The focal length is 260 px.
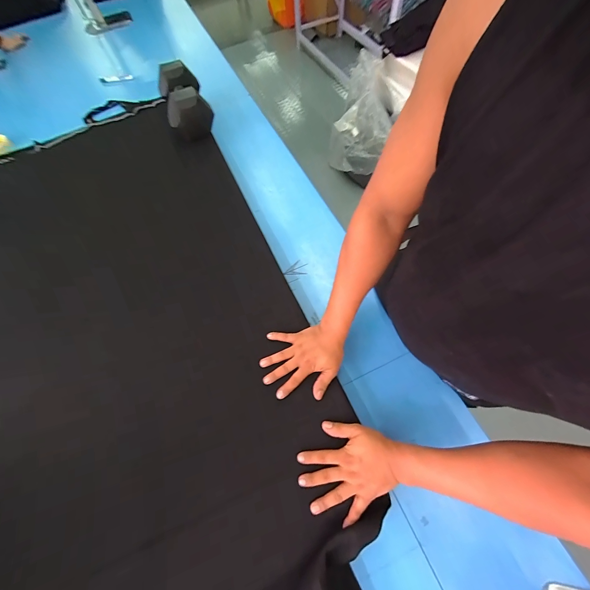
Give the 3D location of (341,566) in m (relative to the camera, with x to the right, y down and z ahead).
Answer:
(0.069, 0.405, 0.386)

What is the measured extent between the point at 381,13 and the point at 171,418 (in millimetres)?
2586

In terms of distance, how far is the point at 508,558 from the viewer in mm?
414

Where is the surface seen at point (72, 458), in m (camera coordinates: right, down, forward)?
(-0.354, 0.260, 0.411)

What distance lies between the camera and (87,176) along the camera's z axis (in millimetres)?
1010

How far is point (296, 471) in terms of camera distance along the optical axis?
1.474 ft

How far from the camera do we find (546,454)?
302 mm

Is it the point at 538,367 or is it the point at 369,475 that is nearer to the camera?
the point at 538,367

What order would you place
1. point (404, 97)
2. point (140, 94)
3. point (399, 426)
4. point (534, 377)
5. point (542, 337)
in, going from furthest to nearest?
point (404, 97)
point (140, 94)
point (399, 426)
point (534, 377)
point (542, 337)

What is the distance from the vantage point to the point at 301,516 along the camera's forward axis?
41.9cm

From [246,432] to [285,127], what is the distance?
89.57 inches

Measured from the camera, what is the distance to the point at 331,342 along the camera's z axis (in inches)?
19.73

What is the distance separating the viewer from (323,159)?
1.601 metres

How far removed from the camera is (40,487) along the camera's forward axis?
0.382 meters

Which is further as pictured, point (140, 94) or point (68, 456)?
point (140, 94)

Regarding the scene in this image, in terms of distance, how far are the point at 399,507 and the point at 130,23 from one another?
235.1 cm

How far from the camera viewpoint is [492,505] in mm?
317

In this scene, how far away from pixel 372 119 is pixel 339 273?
1.314m

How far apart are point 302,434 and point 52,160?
51.46 inches

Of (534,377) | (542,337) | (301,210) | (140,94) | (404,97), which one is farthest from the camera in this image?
(404,97)

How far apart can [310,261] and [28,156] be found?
1.125 m

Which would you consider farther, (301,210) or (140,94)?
(140,94)

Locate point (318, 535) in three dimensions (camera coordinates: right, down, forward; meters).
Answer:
(0.038, 0.381, 0.409)
